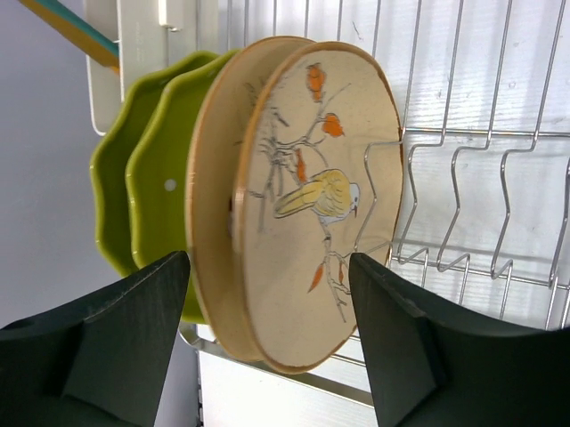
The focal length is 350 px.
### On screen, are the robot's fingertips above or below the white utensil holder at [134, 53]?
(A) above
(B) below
(B) below

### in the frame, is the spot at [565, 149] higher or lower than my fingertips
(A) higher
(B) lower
(A) higher

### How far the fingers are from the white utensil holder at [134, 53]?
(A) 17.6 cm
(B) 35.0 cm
(A) 17.6 cm

